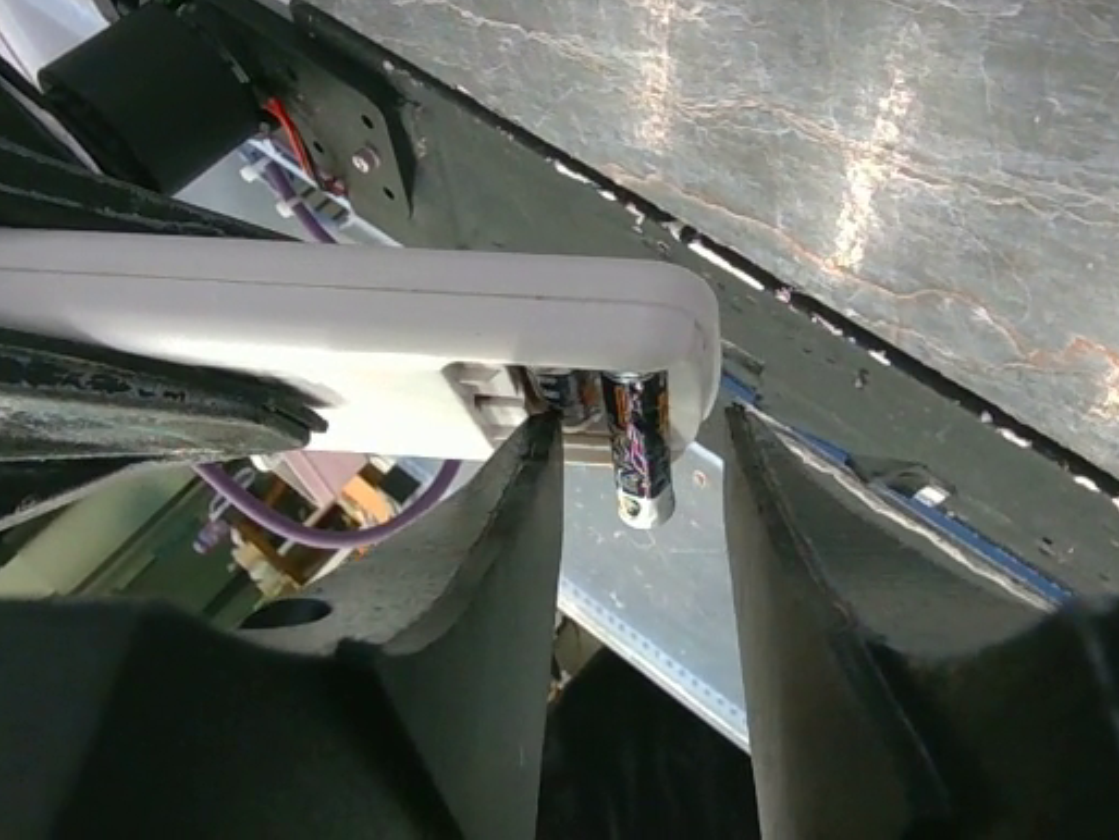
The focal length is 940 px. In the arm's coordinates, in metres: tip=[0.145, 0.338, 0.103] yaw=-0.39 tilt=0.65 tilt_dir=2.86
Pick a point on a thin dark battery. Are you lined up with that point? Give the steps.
Thin dark battery: pixel (632, 388)
Where the gripper would land, going straight down: (922, 103)
Gap right in the image ≈ 0.006 m (measured in the arm's xy plane; from this camera angle, the point appears left of the landing spot)
Gap up in the image ≈ 0.030 m (measured in the arm's xy plane; from this camera angle, the point appears below the landing spot)
Image right, in the arm's axes = (cos(yaw), sin(yaw)) = (cos(-0.39), sin(-0.39)) = (0.925, -0.380)
Image up, in the arm's axes = (-sin(yaw), cos(yaw)) = (0.380, 0.925)
Move = gap right * image right + gap up * image up = 0.006 * (0.925, -0.380) + 0.030 * (0.380, 0.925) = (0.017, 0.025) m
Goal = tip + move = (0.145, 0.338) + (0.017, 0.025) = (0.162, 0.363) m
Distance to move = sqrt(0.017^2 + 0.025^2) = 0.030 m
Lined up (within 0.02 m)? 0.030 >= 0.02, so no
